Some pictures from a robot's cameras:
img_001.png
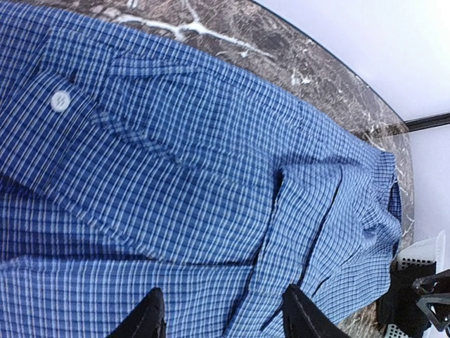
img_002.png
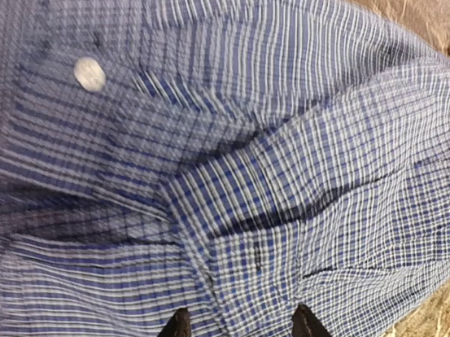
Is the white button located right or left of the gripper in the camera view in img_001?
left
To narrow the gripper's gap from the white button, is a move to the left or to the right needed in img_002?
left
